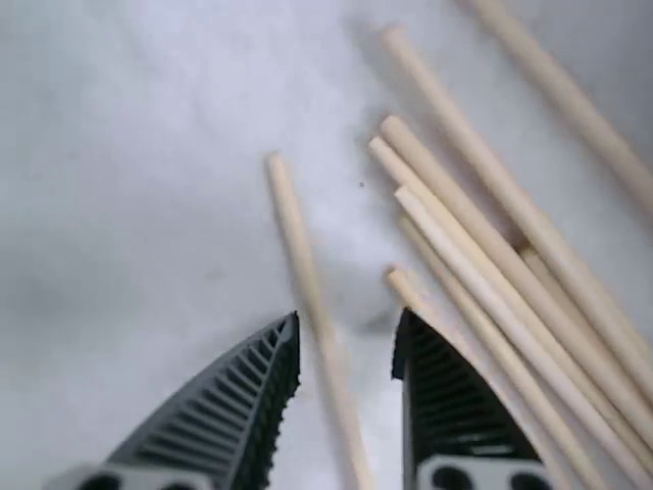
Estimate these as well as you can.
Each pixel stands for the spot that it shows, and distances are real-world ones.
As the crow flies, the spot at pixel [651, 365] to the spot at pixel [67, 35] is 16.6 cm.
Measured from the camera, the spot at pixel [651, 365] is 12.5 cm away.
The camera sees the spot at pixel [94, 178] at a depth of 11.3 cm.
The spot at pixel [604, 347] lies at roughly 12.6 cm from the camera.
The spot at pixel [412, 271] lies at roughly 12.3 cm from the camera.
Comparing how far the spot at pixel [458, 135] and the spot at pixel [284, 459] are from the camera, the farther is the spot at pixel [284, 459].
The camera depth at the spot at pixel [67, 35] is 10.1 cm.
